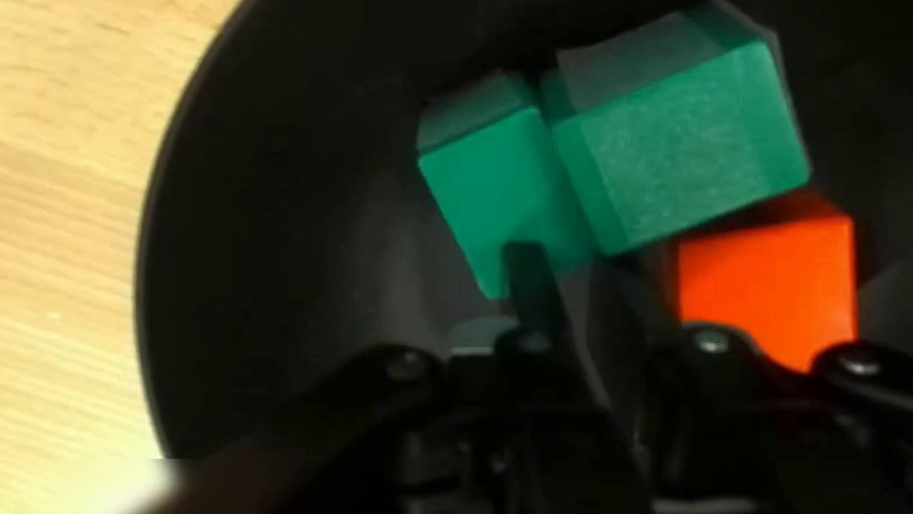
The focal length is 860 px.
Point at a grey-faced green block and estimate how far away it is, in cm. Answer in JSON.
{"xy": [666, 100], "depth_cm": 14.6}
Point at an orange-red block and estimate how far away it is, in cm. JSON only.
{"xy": [764, 270], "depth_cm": 16.8}
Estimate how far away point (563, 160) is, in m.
0.155
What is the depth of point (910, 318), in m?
0.177
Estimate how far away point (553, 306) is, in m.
0.142
